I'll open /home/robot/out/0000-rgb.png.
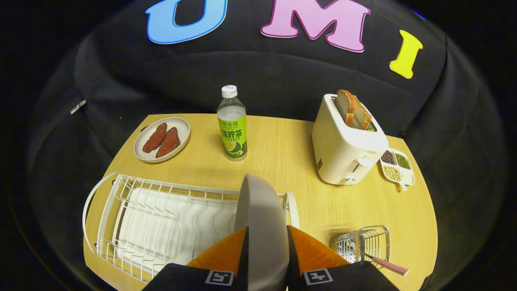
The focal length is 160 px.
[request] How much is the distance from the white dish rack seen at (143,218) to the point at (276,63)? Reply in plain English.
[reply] Straight-line distance, the white dish rack seen at (143,218) to the point at (276,63): 60.7 cm.
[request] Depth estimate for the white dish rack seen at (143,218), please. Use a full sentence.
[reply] The photo places the white dish rack seen at (143,218) at a depth of 27.3 cm.
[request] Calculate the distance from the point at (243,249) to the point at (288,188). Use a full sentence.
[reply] The straight-line distance between the point at (243,249) and the point at (288,188) is 29.4 cm.
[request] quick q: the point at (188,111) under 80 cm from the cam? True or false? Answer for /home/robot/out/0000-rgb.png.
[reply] True.
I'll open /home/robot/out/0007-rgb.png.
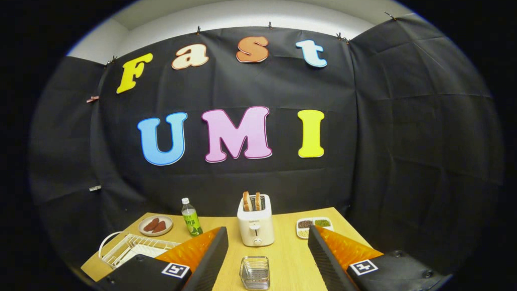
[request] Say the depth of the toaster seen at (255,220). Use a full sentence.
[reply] The range from the camera to the toaster seen at (255,220) is 49.2 cm.
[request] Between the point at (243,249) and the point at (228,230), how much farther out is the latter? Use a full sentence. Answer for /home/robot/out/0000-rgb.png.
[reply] The point at (228,230) is farther from the camera than the point at (243,249) by 19.2 cm.
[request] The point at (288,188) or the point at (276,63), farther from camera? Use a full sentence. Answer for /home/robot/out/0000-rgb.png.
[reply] Between the point at (288,188) and the point at (276,63), the one lying at greater depth is the point at (276,63).
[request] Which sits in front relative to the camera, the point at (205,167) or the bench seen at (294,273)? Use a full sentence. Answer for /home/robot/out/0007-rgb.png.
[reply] Between the point at (205,167) and the bench seen at (294,273), the one that comes first in depth is the bench seen at (294,273).
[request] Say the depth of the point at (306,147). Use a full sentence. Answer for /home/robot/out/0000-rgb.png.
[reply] The z-distance from the camera to the point at (306,147) is 47.1 cm.
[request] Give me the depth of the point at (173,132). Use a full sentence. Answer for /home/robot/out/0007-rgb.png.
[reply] Relative to the camera, the point at (173,132) sits at a depth of 80.0 cm.
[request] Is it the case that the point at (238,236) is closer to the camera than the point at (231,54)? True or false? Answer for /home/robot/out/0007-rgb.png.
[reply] True.
